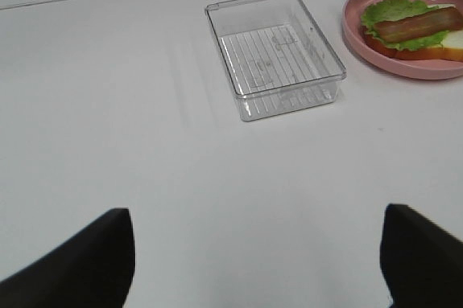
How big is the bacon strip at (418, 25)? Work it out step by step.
Real size ≈ 11.8 cm
Edge pixels: (378, 34), (462, 16)
Apparent size = √((462 - 378)² + (34 - 16)²) = 86 px
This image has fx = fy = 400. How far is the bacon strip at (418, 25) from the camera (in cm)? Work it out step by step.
Depth = focal length × real size / apparent size = 400 × 11.8 / 86 = 54.9 cm
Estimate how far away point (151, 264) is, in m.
0.363
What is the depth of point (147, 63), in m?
0.546
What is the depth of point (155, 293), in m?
0.346
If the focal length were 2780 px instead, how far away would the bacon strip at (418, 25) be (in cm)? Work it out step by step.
Depth = focal length × real size / apparent size = 2780 × 11.8 / 86 = 381.4 cm
